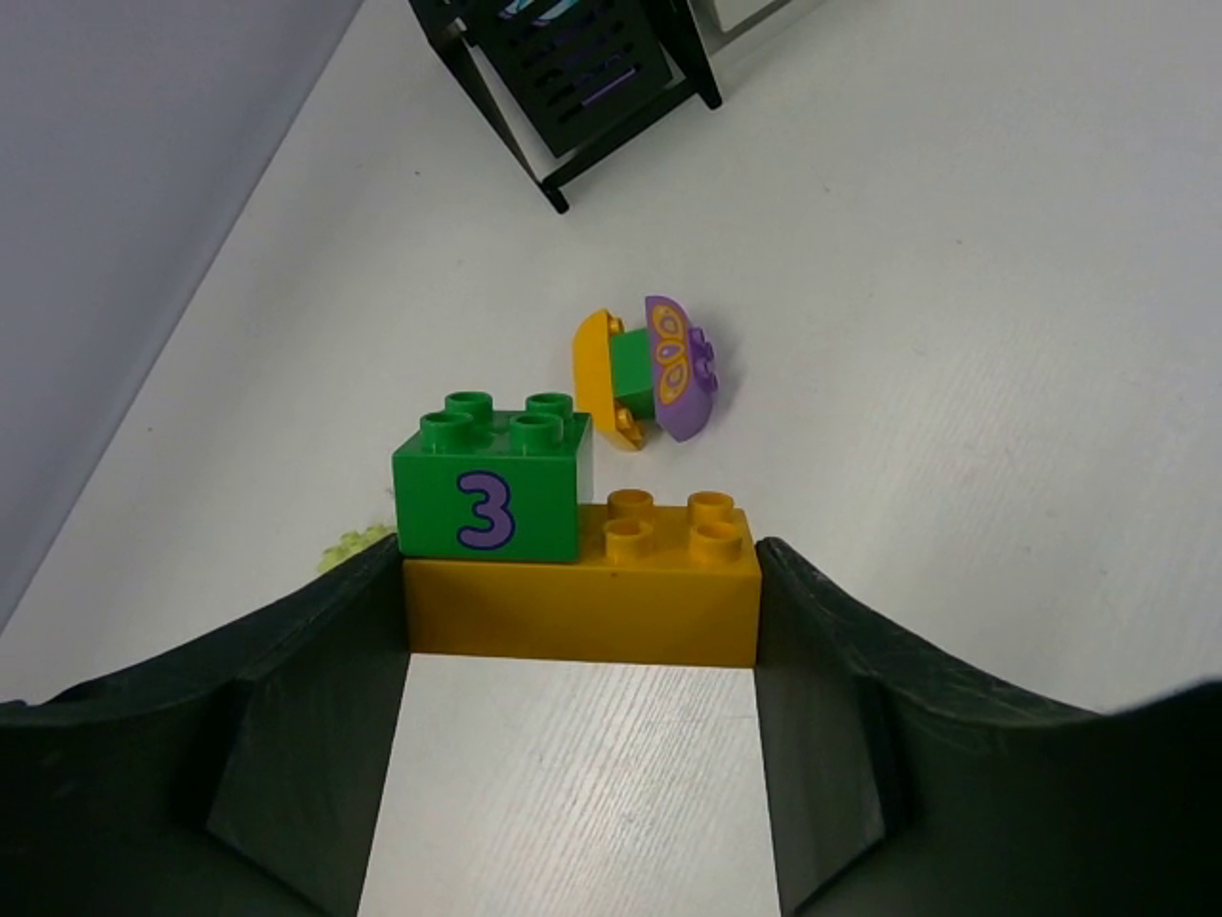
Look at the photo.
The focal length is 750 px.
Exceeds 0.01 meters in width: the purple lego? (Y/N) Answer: Y
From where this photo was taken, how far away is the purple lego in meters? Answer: 0.333
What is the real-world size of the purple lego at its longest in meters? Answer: 0.060
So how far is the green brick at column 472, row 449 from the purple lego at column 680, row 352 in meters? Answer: 0.220
